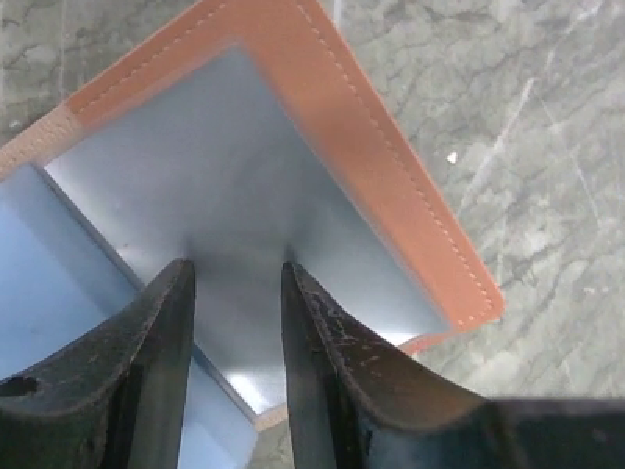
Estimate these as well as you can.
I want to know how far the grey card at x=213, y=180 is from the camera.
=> approx. 0.150 m
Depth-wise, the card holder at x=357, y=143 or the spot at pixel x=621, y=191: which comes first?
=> the card holder at x=357, y=143
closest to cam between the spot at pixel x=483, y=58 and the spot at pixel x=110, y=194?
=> the spot at pixel x=110, y=194
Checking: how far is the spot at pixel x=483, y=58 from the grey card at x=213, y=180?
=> approx. 0.115 m
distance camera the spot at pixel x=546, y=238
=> approx. 0.238 m
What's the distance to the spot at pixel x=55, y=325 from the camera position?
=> approx. 0.138 m
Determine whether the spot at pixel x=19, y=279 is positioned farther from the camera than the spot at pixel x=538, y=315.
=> nope
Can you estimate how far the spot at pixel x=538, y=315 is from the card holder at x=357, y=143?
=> approx. 0.124 m
